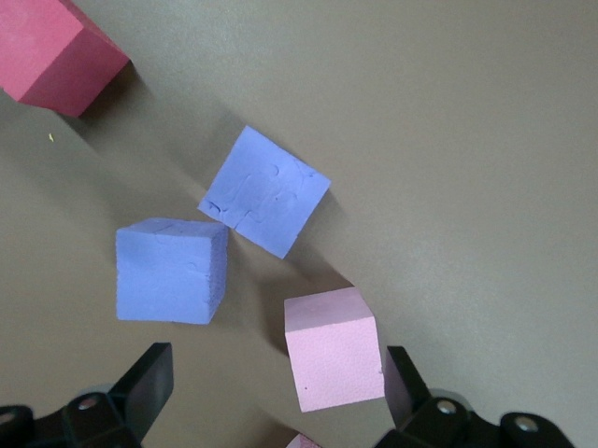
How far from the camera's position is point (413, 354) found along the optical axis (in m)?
0.309

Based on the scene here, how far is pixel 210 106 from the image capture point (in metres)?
0.269

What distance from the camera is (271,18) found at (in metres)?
0.260

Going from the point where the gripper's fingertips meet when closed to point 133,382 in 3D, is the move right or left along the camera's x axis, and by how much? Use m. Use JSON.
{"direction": "left", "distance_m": 0.045}

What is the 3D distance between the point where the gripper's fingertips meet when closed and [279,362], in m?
0.151

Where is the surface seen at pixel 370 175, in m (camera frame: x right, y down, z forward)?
(0.053, -0.040, 0.282)

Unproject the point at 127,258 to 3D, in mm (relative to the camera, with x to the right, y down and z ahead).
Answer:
(-109, 19, 226)

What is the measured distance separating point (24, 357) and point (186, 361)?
131 millimetres

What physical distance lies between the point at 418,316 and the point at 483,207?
10.4cm

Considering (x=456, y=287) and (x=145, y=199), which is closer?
(x=145, y=199)

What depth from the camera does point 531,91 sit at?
276 mm

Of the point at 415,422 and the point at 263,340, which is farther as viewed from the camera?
the point at 263,340

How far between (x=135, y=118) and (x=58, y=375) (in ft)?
0.729

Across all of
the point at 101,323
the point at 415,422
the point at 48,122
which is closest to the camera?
the point at 415,422

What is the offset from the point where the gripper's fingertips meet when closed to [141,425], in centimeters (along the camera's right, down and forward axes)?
(-4.4, 0.5, -4.2)

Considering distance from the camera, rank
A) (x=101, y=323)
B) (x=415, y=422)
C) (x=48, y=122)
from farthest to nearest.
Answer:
(x=101, y=323) > (x=48, y=122) > (x=415, y=422)

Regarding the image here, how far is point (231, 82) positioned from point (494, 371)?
12.83 inches

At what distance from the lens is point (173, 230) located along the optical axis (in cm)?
24.1

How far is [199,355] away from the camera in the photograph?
0.301 m

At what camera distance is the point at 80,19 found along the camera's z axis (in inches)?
8.51

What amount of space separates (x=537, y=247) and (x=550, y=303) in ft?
0.171

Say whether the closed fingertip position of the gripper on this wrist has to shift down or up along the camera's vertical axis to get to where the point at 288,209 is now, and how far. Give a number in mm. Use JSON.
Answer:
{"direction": "up", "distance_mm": 74}

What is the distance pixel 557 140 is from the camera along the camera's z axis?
0.283 m

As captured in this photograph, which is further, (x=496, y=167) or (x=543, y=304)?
(x=543, y=304)

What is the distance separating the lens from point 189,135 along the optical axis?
272 millimetres

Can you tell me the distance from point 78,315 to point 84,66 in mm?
190

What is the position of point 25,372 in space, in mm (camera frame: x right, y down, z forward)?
(-229, 120, 297)
